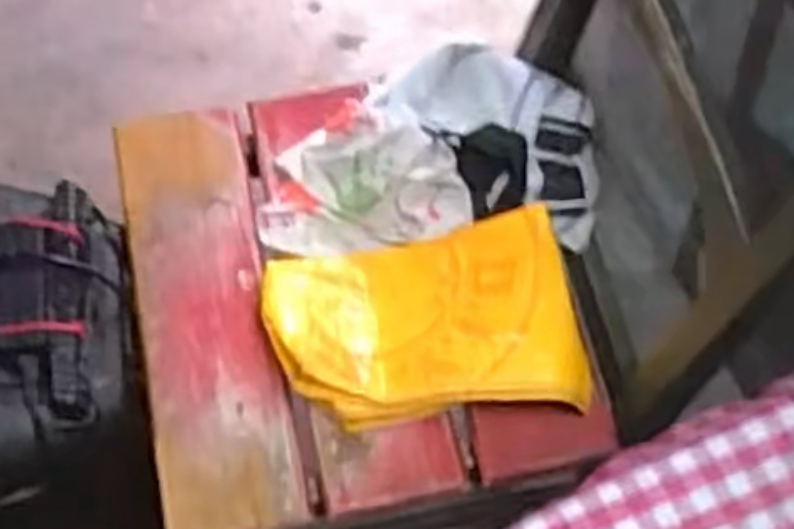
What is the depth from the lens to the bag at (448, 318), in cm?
90.3
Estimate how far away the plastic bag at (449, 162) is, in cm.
98.0
